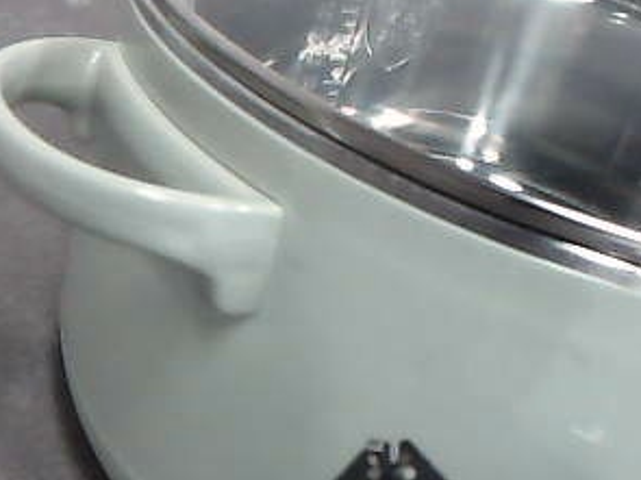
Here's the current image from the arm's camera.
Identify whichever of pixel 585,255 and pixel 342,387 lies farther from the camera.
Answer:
pixel 342,387
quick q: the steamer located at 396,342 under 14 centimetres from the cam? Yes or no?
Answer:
no
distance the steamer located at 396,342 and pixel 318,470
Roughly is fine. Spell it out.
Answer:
four centimetres
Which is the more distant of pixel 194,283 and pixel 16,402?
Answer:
pixel 16,402
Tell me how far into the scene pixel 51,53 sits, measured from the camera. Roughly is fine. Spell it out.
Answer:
twenty-two centimetres
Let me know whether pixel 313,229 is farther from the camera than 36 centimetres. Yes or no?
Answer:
no
